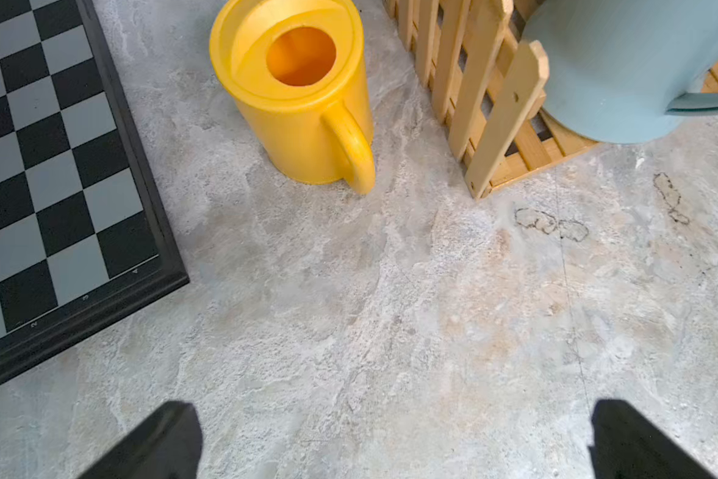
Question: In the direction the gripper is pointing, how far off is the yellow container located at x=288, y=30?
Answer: 205 mm

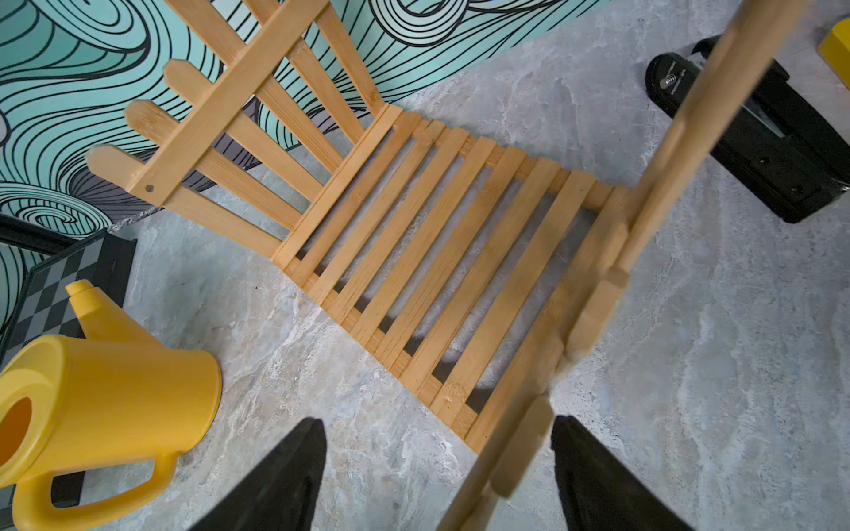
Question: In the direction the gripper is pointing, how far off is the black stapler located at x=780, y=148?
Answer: 149 mm

